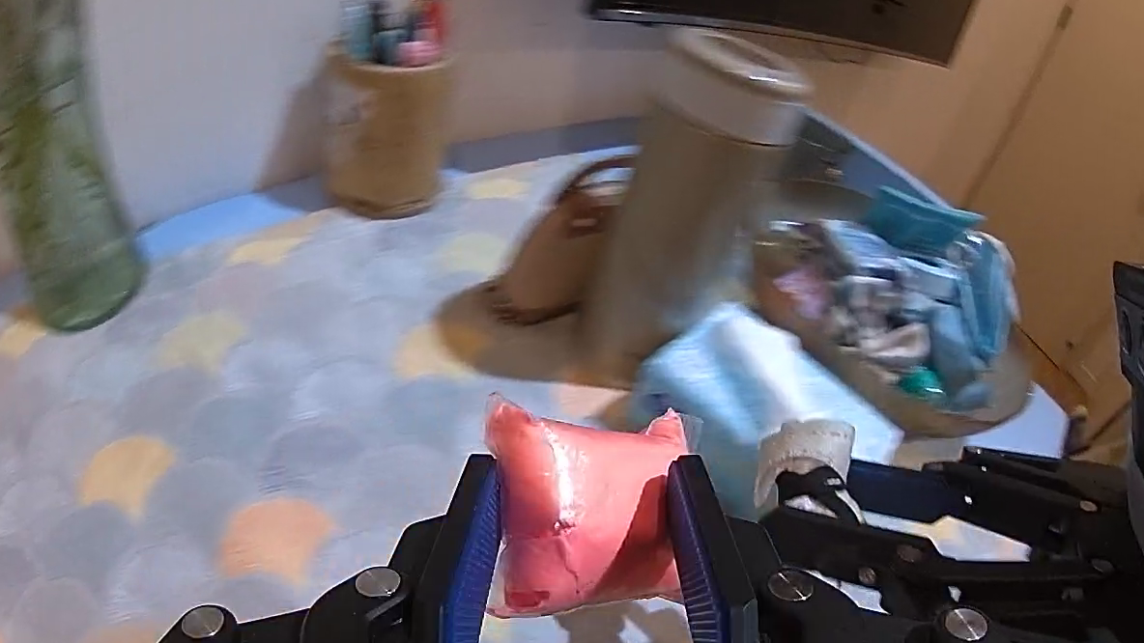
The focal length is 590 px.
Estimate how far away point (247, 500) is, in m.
0.237
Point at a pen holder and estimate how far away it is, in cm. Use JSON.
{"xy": [385, 137], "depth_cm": 36.7}
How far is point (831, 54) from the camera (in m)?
0.831
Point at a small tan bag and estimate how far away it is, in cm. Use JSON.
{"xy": [558, 253], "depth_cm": 33.5}
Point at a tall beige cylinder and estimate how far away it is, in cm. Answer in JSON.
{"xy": [703, 195], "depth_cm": 26.4}
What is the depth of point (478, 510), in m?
0.099
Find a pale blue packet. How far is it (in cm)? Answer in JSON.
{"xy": [713, 378], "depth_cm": 28.9}
